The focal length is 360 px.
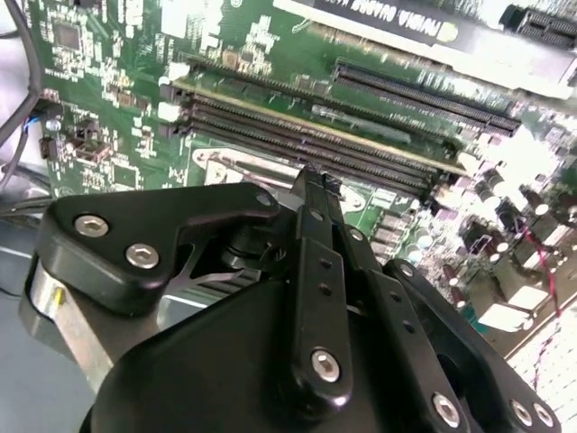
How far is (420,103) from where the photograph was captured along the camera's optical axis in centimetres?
16.3

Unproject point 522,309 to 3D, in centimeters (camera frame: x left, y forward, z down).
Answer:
(-13.4, 20.2, 5.4)

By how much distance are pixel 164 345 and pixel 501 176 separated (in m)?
0.189

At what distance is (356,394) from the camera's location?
0.068 m

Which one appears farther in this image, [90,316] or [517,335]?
[517,335]

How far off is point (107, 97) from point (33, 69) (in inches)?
1.39

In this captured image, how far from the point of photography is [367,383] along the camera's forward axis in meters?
0.071

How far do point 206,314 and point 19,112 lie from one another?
0.566 ft

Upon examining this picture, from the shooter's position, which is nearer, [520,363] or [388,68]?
[388,68]

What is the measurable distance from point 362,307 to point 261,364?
0.038 metres

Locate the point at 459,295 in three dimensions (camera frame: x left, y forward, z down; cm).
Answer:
(-11.2, 23.1, 5.2)

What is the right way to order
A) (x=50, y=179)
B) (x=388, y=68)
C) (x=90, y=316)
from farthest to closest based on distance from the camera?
(x=50, y=179) > (x=388, y=68) > (x=90, y=316)

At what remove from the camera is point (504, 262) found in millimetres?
213

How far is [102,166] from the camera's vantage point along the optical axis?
21.8 centimetres

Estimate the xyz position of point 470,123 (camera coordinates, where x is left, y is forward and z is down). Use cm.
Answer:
(-8.5, 16.5, -4.3)

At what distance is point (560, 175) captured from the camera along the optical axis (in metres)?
0.184

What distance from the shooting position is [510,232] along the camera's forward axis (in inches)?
7.41

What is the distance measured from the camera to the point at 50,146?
209 mm

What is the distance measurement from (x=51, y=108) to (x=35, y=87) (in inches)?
0.76

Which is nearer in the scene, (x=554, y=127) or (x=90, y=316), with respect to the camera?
(x=90, y=316)

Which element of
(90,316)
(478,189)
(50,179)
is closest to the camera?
(90,316)

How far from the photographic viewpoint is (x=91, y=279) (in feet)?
0.221

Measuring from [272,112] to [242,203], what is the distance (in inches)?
2.41
